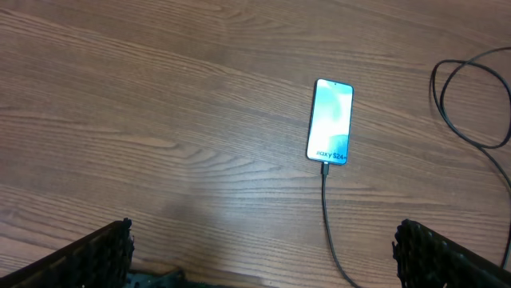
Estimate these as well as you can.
How far are the pincers' tips from the phone?
A. 9.1in
B. 17.0in
Answer:
B.
